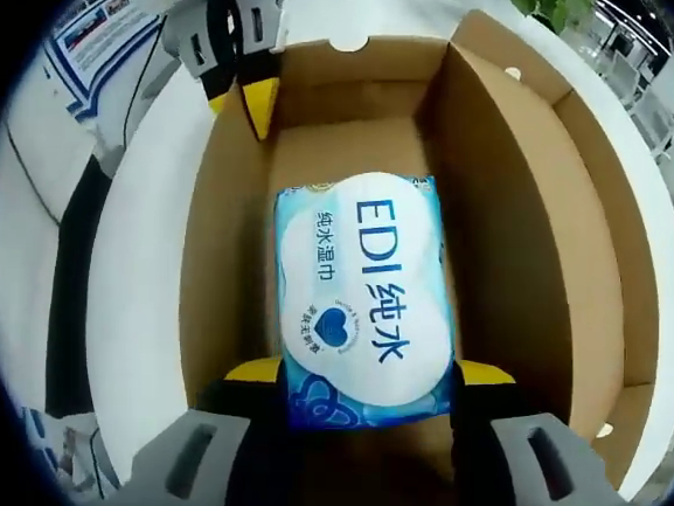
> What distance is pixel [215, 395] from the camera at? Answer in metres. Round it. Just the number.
0.07
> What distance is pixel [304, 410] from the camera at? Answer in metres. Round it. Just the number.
0.09
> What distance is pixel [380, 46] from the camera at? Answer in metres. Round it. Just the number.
0.13
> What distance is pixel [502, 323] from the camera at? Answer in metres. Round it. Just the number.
0.11
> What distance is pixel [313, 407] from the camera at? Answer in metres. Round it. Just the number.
0.09
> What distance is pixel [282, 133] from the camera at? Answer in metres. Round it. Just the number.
0.21
